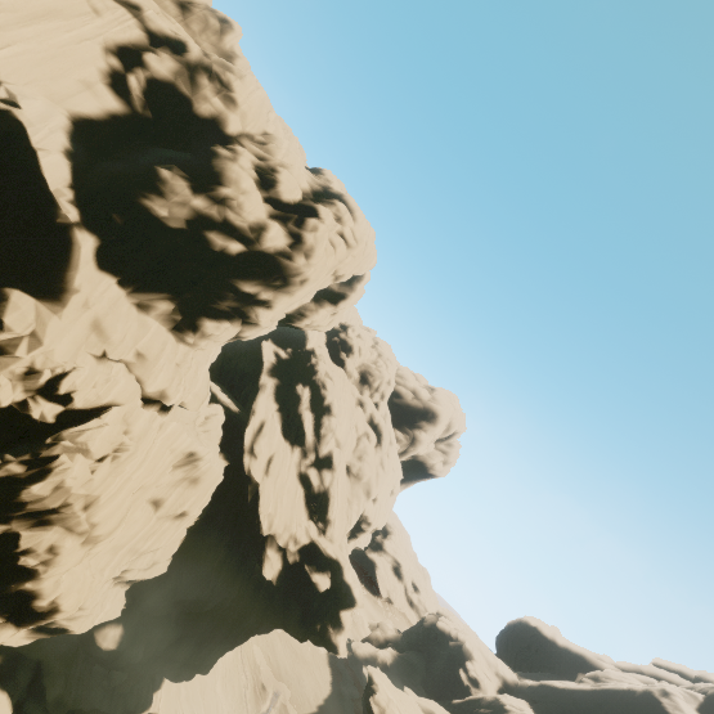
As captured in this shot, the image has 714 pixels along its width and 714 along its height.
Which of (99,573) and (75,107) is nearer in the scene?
(75,107)

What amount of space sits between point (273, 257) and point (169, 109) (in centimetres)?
1276

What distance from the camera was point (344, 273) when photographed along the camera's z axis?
32.0 m

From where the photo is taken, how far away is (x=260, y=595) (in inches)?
1488

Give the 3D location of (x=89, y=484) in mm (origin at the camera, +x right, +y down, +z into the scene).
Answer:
(-12918, 6112, 19999)

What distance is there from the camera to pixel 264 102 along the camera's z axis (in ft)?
111

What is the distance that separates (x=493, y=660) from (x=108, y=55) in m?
92.6

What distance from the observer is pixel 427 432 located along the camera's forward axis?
239 feet

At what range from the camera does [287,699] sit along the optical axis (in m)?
56.6

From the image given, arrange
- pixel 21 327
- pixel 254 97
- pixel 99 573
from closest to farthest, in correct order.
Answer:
pixel 21 327
pixel 99 573
pixel 254 97

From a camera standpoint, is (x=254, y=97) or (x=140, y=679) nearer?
(x=254, y=97)

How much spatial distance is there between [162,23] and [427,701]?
269 ft

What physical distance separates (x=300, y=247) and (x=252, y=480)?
21954mm

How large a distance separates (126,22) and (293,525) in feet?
132

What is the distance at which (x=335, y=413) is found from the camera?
155 feet

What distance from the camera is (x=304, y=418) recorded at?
44775 mm

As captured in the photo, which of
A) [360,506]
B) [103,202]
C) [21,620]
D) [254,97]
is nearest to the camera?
[103,202]

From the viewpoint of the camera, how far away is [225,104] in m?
28.6

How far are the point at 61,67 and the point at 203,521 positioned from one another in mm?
33383

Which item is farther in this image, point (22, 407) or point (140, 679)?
point (140, 679)

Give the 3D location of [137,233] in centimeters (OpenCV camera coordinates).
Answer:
(-1235, -697, 2279)

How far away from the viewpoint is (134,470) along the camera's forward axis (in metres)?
22.1

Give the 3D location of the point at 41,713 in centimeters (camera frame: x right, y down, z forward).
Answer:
(-2106, 2374, 2818)
